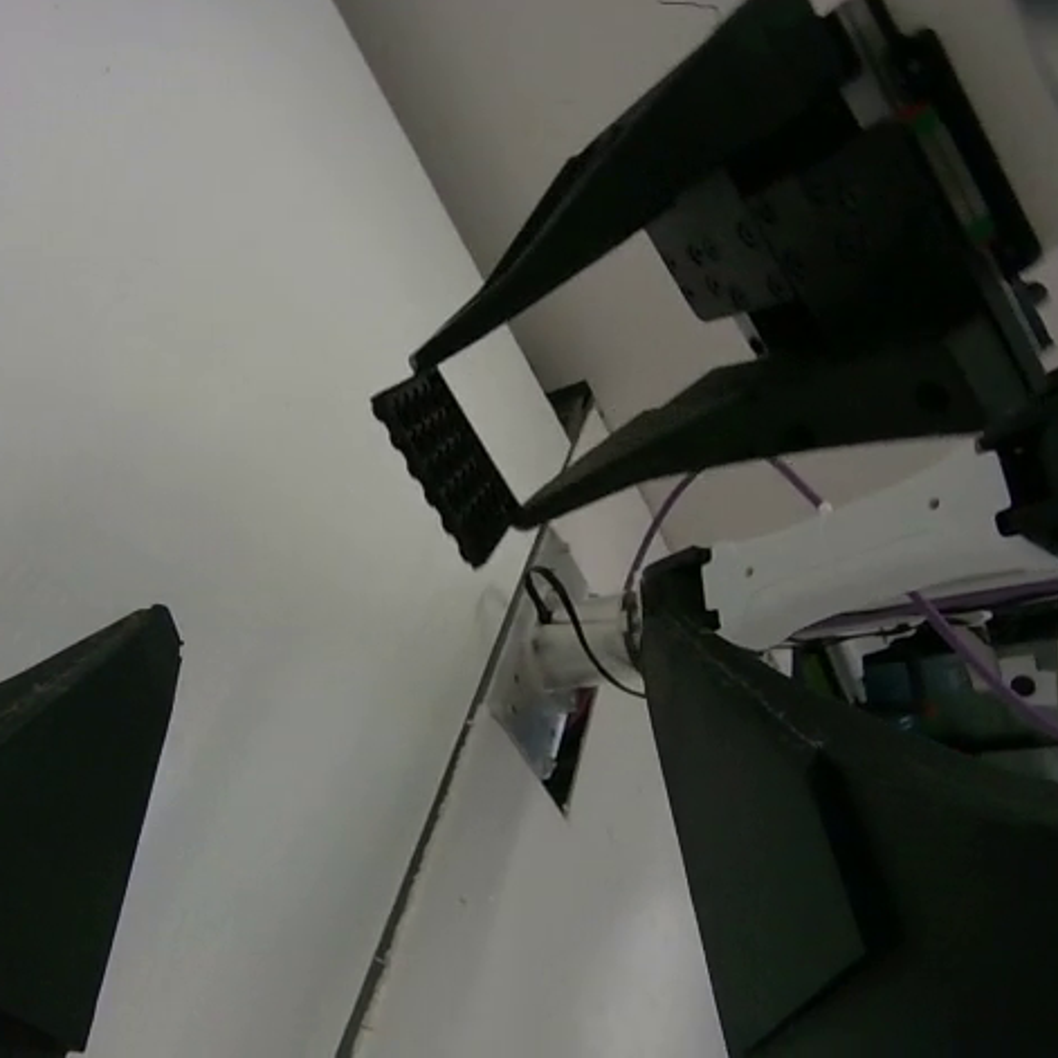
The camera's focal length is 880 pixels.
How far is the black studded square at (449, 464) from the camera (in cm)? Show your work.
Actual size ≈ 4.7 cm
Opposite edges: (402, 385), (498, 545)
Size in pixels = √((498 − 402)² + (545 − 385)²) = 187 px
Distance = focal length × actual size / size in pixels = 880 × 4.7 / 187 = 22.1 cm
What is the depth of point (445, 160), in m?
0.797
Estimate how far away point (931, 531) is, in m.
0.473
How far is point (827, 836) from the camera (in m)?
0.078
